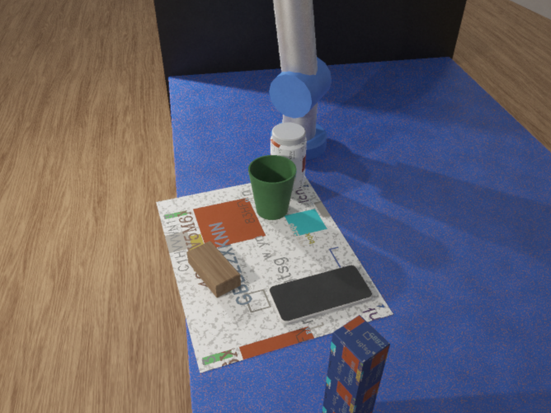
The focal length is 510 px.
Input: the depth at the cup at (x=272, y=193) (cm)? A rough figure will do. Format: JSON
Output: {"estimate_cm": 88}
Input: Work out which of pixel (x=289, y=284) and the jar at (x=290, y=147) is closer to the camera. Format: JSON
Output: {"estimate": "pixel (x=289, y=284)"}
Input: What's the depth to the block at (x=214, y=269) (cm)? A rough figure will do. Format: JSON
Output: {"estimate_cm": 81}
Input: Does pixel (x=231, y=162) or the phone at (x=319, y=294) sit farther from the camera? Format: JSON
Output: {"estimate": "pixel (x=231, y=162)"}
Input: depth from camera for pixel (x=289, y=133)
I need it in cm. A rough figure will do. Format: JSON
Output: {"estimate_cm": 94}
Input: How far does the camera sit from pixel (x=412, y=166) (cm)? A rough figure will do. Format: JSON
Output: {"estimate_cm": 107}
Input: depth of pixel (x=313, y=293)
I need it in cm. A rough figure will do. Format: JSON
Output: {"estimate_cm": 80}
